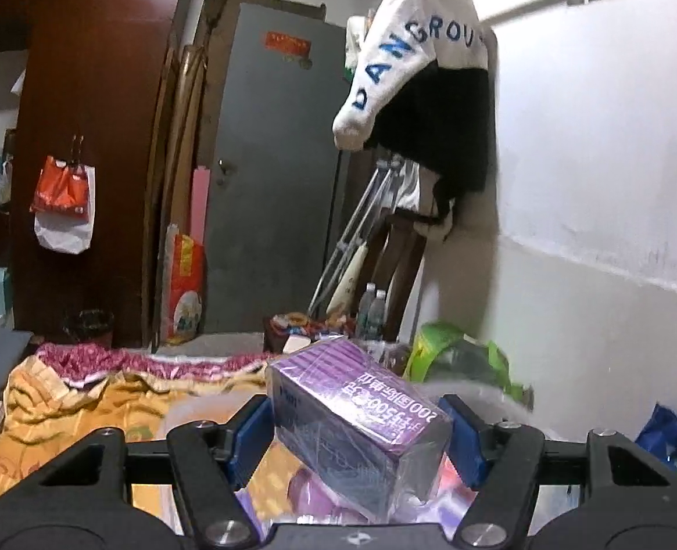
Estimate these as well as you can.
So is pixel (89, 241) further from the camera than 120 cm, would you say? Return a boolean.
true
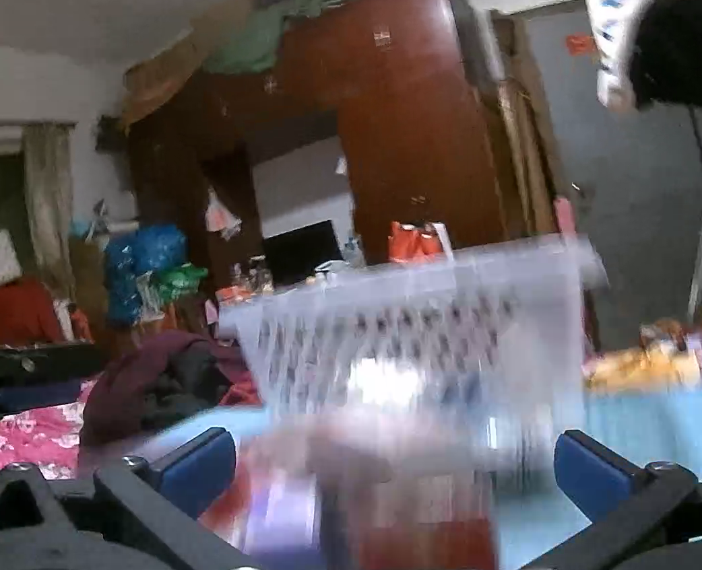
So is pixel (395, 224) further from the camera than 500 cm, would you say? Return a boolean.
false
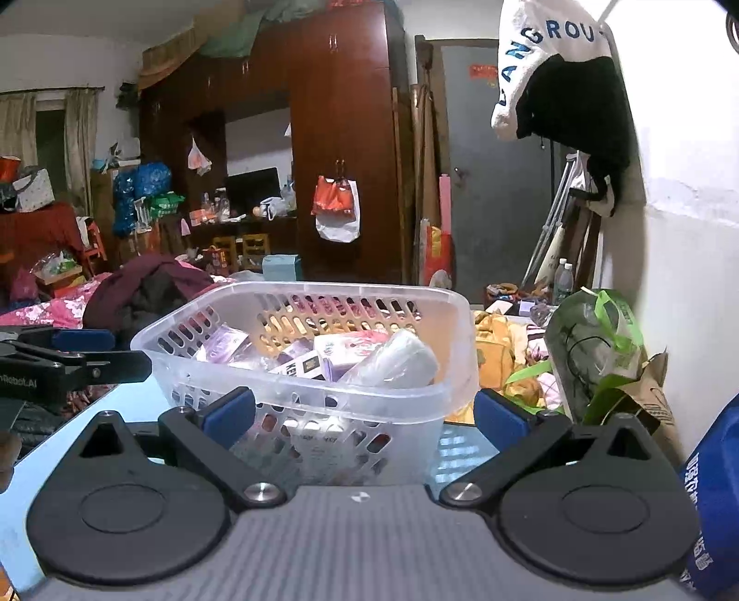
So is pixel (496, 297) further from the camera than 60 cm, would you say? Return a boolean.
true
